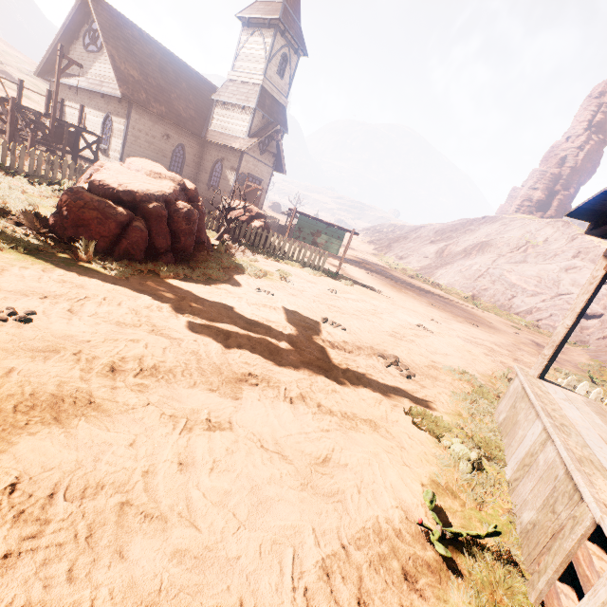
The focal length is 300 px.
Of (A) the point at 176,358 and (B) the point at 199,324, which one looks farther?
(B) the point at 199,324

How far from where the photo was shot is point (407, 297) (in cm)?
1689

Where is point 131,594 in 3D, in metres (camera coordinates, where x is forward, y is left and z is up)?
(1.58, 0.90, -1.51)

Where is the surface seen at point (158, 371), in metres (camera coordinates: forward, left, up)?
(3.38, 1.61, -0.75)

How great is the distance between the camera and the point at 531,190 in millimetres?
59594

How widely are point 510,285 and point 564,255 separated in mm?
5915

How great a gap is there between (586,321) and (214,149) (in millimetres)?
34139

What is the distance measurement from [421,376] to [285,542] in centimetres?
470

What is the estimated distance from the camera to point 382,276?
926 inches

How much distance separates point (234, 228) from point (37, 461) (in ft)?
41.7

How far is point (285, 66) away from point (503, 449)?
89.5 ft

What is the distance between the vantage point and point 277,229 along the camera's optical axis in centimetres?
2988

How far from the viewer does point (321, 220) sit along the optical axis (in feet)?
46.7

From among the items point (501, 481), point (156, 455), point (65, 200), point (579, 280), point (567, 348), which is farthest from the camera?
point (579, 280)

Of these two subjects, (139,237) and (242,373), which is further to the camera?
(139,237)

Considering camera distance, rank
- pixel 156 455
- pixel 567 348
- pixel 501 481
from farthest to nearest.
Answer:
pixel 567 348 > pixel 501 481 > pixel 156 455

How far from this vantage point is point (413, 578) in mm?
2199

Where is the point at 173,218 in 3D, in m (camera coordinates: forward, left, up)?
(7.02, 3.01, 1.96)

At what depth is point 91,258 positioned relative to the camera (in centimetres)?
571

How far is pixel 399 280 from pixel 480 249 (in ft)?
68.8

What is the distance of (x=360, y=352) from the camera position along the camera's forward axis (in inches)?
241

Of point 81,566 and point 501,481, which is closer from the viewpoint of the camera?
point 81,566

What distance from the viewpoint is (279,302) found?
7473 millimetres
